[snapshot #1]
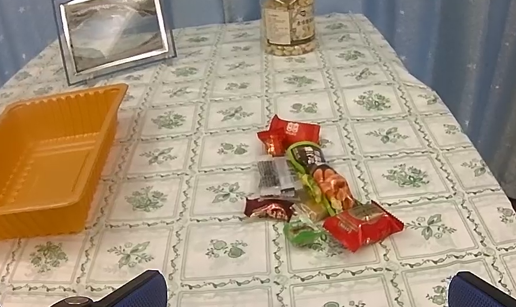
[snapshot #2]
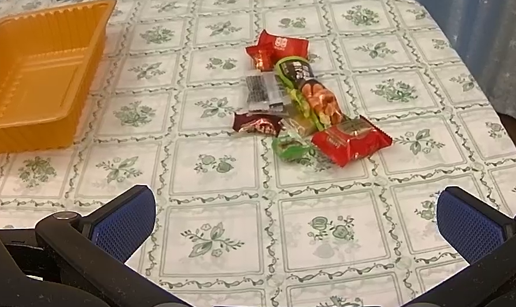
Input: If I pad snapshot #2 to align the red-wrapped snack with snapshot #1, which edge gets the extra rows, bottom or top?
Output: Top.
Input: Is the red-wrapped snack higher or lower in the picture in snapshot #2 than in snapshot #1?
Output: Higher.
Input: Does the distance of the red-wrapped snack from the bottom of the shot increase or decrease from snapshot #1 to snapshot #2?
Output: Increase.
